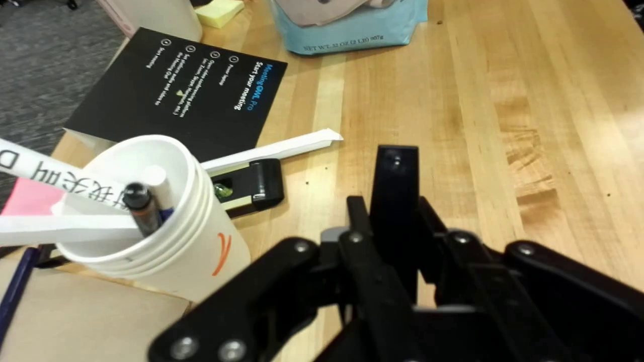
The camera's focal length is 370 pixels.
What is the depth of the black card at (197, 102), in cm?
37.6
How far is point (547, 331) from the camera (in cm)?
7.6
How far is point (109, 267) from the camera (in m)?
0.184
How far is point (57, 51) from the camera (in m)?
3.159
